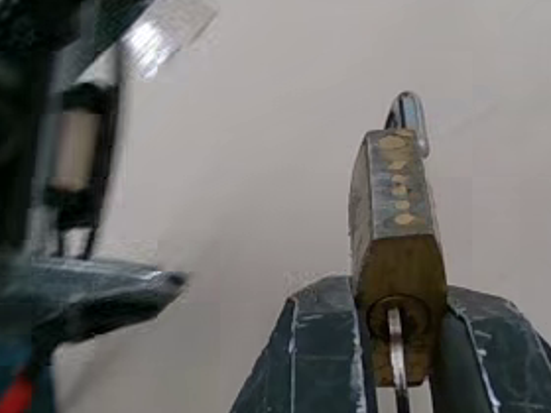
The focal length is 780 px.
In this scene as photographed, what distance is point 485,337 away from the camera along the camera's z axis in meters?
0.078

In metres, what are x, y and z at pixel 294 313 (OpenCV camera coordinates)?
(0.002, 0.012, 0.085)

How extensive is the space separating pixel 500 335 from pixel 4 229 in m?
0.134

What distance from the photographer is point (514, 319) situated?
0.082 meters

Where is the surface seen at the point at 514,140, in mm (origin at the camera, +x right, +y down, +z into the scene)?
(76, -21, 242)

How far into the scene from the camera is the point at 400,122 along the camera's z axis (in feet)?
0.497

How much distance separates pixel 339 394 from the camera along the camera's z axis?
0.224 ft

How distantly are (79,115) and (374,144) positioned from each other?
0.110 metres

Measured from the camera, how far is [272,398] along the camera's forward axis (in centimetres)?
7.0

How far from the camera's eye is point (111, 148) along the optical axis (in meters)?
0.213

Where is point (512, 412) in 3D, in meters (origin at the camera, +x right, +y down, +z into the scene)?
(0.021, 0.018, 0.066)

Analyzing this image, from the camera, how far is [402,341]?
0.093m

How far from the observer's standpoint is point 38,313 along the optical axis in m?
0.183

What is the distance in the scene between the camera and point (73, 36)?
188 millimetres
